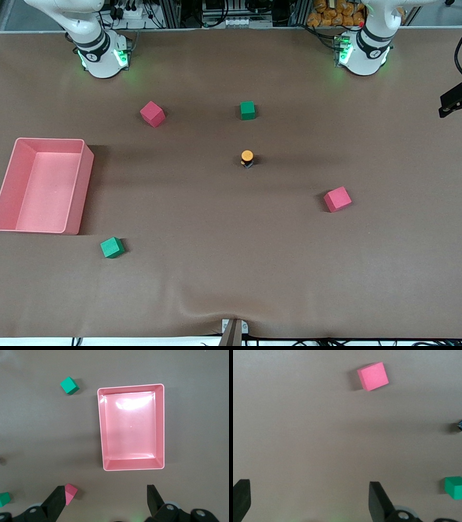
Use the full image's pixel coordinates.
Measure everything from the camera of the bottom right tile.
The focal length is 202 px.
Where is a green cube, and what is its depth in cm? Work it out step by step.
Location: (457, 487)
Edge pixels: (457, 476), (457, 499)
Size in pixels = 499 − 476 = 23 px
Real size ≈ 7.3 cm
Depth = focal length × real size ÷ size in pixels = 202 × 7.3 ÷ 23 = 64.1 cm
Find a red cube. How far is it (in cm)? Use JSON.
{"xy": [373, 375], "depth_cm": 52.6}
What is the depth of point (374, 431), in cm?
62.5
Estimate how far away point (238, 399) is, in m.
0.602
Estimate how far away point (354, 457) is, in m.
0.646
